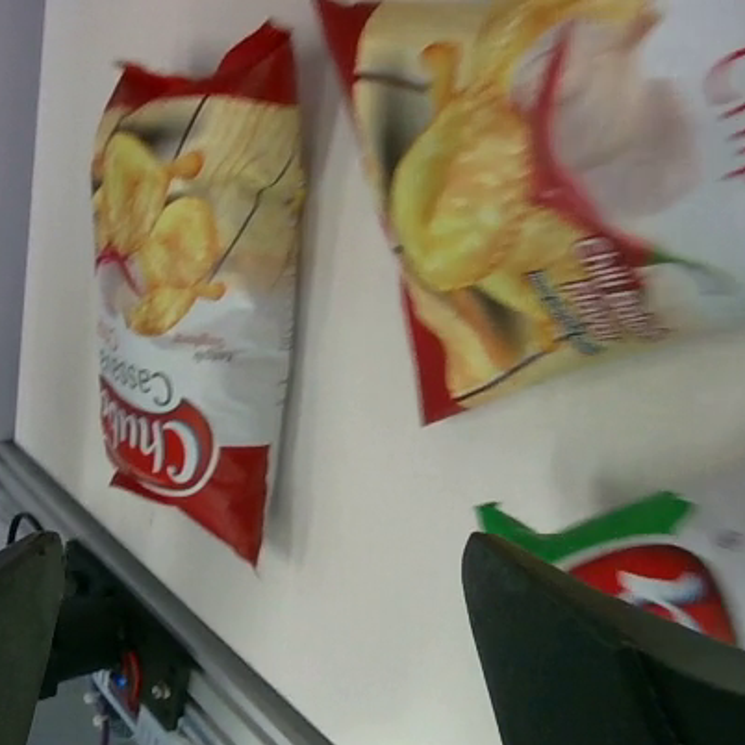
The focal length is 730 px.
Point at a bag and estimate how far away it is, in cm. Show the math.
Pixel: (197, 162)
Opposite edges: (198, 80), (198, 523)
Size in pixels = 523 - 80 = 443 px
Real size: about 23.3 cm
Depth = focal length * real size / size in pixels = 730 * 23.3 / 443 = 38.4 cm
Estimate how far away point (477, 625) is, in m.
0.14
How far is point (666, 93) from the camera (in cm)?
18.1
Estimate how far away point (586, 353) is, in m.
0.24
